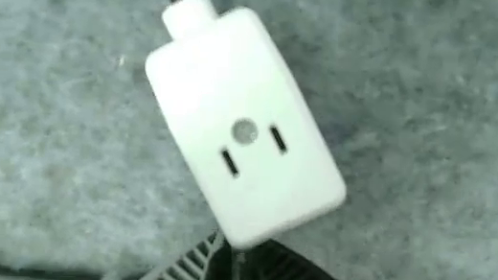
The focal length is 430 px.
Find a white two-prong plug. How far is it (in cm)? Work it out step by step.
Location: (273, 197)
Edges: (181, 0), (291, 227)
Span in the image = √((291 - 181)² + (227 - 0)²) = 252 px
Actual span ≈ 5.5 cm
Distance = focal length · actual span / span in the image = 430 · 5.5 / 252 = 9.4 cm
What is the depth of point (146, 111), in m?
0.128
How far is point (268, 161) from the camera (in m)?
0.094
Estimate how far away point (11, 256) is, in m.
0.147
